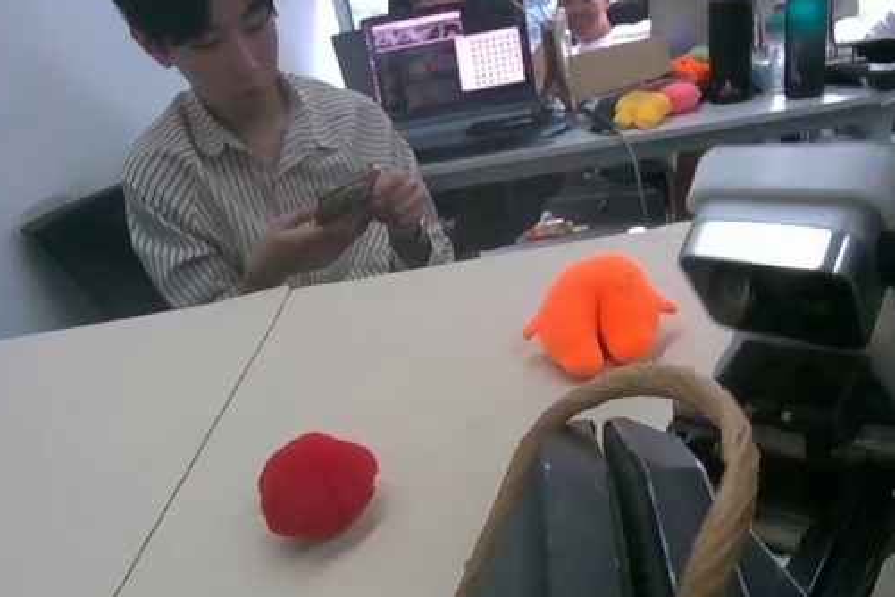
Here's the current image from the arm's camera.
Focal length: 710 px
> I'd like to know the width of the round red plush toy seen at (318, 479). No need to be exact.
I'd estimate 60 millimetres.
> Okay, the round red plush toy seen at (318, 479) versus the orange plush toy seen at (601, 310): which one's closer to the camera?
The round red plush toy, by the look of it.
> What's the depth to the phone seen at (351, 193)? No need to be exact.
Approximately 834 millimetres.
